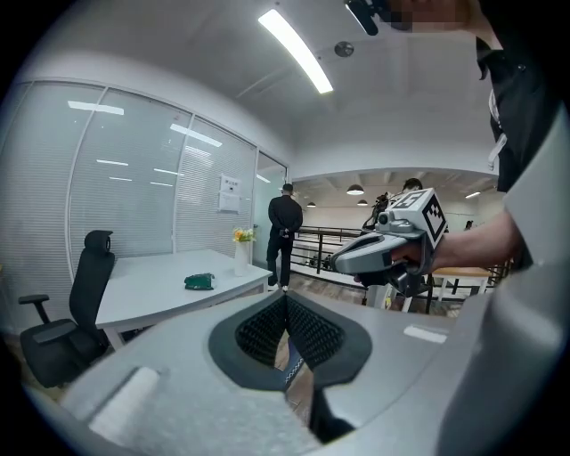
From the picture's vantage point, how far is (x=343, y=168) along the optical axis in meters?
2.261

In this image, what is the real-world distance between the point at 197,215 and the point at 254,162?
1.264m

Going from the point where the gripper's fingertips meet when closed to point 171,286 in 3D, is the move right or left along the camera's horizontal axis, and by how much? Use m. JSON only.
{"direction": "left", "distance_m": 0.628}

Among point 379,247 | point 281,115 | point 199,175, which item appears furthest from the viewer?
point 281,115

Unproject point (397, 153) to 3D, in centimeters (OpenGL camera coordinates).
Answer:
(189.5, 119.9, -166.3)

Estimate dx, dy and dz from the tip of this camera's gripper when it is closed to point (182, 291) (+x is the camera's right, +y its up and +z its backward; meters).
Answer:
(-0.534, -0.290, -0.448)

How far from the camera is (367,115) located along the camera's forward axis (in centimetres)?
189.9

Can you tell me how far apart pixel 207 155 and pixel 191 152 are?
20.8 cm

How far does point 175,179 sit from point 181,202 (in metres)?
0.262

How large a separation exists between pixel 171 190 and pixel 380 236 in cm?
169.1

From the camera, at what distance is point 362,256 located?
0.148 meters

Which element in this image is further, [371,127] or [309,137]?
[309,137]

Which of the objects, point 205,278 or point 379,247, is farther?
point 205,278

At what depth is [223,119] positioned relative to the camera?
5.047 ft

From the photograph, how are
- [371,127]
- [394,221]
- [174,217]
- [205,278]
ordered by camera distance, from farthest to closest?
1. [371,127]
2. [174,217]
3. [205,278]
4. [394,221]

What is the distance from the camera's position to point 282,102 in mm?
2190

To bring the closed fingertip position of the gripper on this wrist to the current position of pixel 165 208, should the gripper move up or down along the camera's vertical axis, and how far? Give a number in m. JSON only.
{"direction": "up", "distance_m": 0.227}

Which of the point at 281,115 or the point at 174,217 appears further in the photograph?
the point at 281,115

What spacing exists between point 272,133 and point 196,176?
6.022 feet

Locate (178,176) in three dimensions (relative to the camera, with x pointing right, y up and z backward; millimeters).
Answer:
(-1140, 534, -1195)

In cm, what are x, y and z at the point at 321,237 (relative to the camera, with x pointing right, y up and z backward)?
(77.0, -23.9, -267.2)

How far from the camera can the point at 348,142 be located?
2175mm

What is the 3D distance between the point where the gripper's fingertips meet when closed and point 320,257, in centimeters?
272.7

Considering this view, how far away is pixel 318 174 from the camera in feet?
8.455

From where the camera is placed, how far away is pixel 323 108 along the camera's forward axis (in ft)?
7.507

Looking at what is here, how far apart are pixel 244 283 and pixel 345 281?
2165 mm

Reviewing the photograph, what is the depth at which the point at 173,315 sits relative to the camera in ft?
1.360
